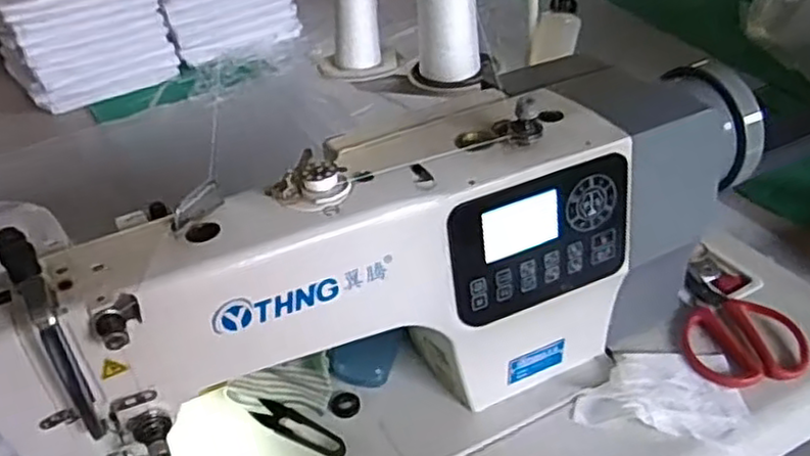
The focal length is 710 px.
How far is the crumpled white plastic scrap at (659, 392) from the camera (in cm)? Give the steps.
Edges: (578, 393), (750, 415)
Real size ~ 14.7 cm
Size in the image = sqrt((750 - 578)**2 + (415 - 393)**2) = 173 px
Depth = focal length * real size / size in the image = 710 * 14.7 / 173 = 60.3 cm
